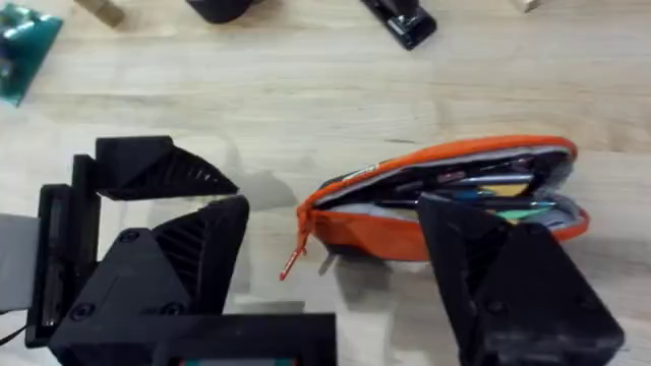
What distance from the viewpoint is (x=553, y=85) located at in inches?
13.84

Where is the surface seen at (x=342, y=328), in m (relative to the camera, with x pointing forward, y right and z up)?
(0.359, 0.012, -0.146)

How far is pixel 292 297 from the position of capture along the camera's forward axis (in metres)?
0.382

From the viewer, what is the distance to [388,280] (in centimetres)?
35.7

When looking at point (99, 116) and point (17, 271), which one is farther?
point (99, 116)

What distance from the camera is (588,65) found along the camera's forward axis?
34.6 centimetres

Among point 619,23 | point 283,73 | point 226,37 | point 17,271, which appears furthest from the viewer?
point 226,37

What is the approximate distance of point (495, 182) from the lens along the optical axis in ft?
1.027

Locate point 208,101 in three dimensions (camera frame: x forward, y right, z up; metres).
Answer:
(0.477, -0.156, 0.098)

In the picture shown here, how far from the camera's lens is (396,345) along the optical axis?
34.1 cm

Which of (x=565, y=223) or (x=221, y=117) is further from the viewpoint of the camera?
(x=221, y=117)

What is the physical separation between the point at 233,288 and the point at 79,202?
19.7 cm

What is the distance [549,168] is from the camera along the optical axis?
11.85 inches

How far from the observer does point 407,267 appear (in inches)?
13.94

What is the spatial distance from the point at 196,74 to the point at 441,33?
31.2 centimetres

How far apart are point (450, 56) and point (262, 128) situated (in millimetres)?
223

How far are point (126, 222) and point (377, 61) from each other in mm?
368
